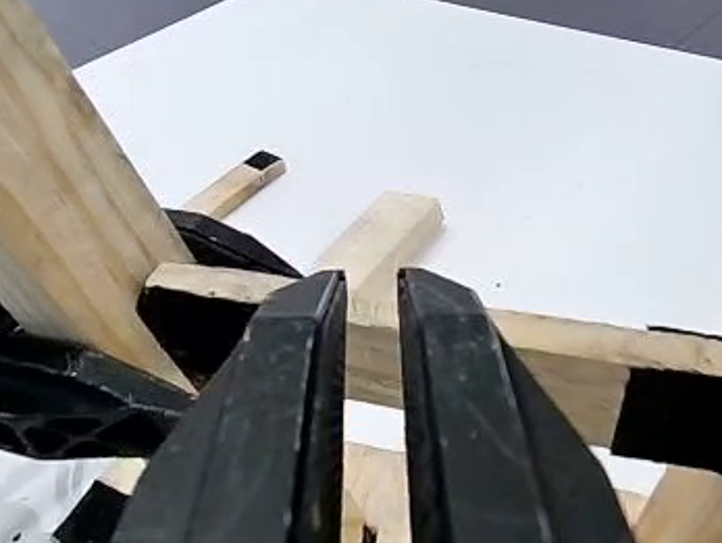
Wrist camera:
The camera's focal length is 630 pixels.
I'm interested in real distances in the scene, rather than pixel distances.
What distance separates point (306, 102) from point (125, 252)? roughly 0.373 meters
What distance separates point (427, 5) from point (566, 385)? roughly 0.543 meters
What distance separates point (450, 26) from point (32, 107)? roughly 0.473 meters
Which one is closer up, point (32, 107) or point (450, 26)? point (32, 107)
In this picture, how far from the camera is point (427, 5)? roughly 0.579 meters
Need to know if point (498, 381) is further from the camera than point (306, 102). no
Range to point (125, 252)? roughly 0.145 meters
Could you estimate how far point (566, 385) is from the camera? roughly 0.108 meters
